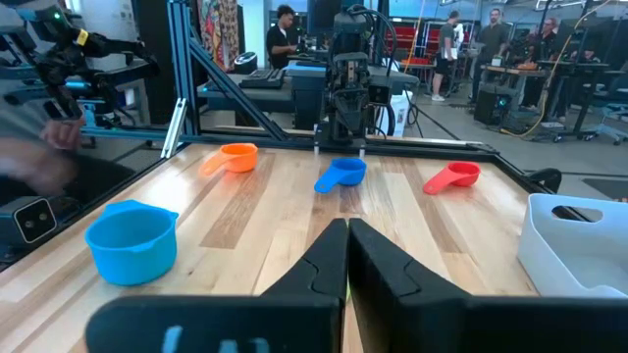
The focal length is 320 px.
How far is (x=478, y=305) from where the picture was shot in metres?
0.035

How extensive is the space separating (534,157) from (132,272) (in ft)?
13.144

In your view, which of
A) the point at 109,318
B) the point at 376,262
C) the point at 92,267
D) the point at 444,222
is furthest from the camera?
the point at 444,222

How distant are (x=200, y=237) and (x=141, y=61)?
2.390 ft

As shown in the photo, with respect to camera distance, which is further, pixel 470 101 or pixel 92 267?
pixel 470 101

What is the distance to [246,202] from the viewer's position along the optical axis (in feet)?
1.676

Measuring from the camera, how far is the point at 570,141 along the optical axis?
13.236 feet

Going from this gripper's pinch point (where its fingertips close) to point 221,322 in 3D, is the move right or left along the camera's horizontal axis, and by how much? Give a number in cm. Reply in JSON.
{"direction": "left", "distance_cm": 2.1}

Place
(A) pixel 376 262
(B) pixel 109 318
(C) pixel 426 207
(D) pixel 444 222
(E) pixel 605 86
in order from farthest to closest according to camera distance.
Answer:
(E) pixel 605 86, (C) pixel 426 207, (D) pixel 444 222, (A) pixel 376 262, (B) pixel 109 318

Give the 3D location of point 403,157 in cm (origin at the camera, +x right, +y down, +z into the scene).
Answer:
(20.2, -5.1, 74.5)

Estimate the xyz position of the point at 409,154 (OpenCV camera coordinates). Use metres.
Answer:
(0.217, -0.058, 0.750)

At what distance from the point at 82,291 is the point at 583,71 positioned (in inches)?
212.04

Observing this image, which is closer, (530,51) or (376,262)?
(376,262)

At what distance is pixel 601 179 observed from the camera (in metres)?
2.962

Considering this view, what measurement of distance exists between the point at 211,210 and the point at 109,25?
4.028m

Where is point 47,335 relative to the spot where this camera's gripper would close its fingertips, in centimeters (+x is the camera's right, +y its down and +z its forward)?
(-24.3, 11.7, 16.2)

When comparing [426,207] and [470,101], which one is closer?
[426,207]

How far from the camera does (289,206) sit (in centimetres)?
50.4

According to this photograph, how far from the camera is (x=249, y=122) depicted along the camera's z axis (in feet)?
2.918

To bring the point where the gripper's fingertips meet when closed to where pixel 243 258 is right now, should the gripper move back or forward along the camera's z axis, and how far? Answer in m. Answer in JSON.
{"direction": "forward", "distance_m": 0.272}

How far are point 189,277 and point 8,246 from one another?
218 mm

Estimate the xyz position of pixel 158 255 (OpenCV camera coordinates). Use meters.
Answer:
(-0.164, 0.079, 0.326)

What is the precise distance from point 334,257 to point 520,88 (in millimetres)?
5140

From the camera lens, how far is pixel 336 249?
0.260 feet

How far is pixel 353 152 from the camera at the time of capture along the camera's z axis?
2.446ft

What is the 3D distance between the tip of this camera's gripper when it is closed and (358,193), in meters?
0.455

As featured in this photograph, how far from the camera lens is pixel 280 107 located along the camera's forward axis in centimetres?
109.3
